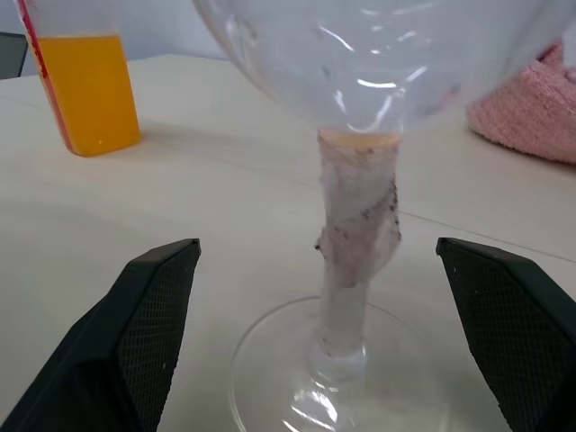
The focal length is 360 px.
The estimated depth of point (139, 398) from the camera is 6.2cm.
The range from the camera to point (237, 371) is 11.7cm.
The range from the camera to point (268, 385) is 11.4cm.
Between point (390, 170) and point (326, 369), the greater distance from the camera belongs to point (326, 369).
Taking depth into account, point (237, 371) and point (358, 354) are 4.2cm apart.
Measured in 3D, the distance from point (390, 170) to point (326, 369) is 7.7cm.
